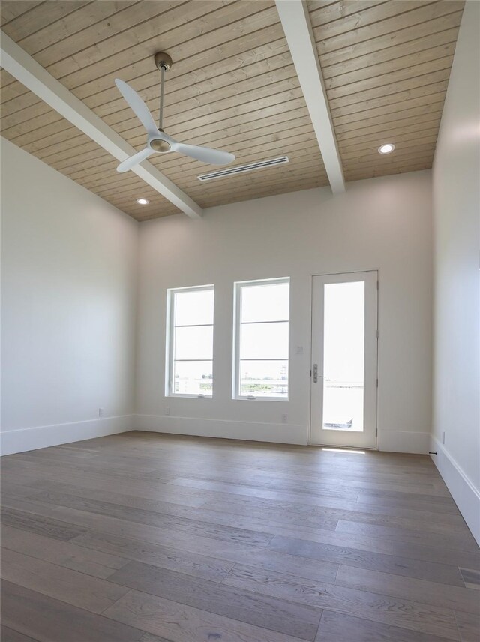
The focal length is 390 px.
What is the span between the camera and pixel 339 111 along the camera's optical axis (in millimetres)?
3867

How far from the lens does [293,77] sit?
11.4ft

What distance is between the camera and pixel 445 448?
11.3 ft

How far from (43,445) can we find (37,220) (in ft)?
8.96

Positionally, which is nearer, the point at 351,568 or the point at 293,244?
the point at 351,568

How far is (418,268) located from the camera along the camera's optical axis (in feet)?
15.6

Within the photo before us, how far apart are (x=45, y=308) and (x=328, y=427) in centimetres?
386

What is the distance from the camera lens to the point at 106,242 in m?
5.91

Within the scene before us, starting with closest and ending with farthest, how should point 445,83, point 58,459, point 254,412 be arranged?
point 445,83 < point 58,459 < point 254,412

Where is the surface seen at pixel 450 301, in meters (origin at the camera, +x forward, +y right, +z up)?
(3.34, 1.80, 0.16)

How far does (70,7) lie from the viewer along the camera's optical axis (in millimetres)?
2928

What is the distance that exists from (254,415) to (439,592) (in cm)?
376

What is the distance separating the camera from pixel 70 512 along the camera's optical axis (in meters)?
2.60

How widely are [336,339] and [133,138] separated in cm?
345

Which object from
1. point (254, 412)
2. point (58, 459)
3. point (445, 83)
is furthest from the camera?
point (254, 412)

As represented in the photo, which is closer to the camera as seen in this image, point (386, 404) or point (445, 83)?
point (445, 83)

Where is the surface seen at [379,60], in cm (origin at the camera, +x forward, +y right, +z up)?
(326, 117, 218)

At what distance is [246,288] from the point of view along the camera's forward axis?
584 cm

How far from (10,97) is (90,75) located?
2.97 ft

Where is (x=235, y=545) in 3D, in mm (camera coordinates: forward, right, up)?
(2135, -23, -1229)

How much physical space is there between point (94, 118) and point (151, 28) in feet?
4.25

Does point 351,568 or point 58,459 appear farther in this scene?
point 58,459

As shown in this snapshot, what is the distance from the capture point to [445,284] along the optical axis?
361 cm
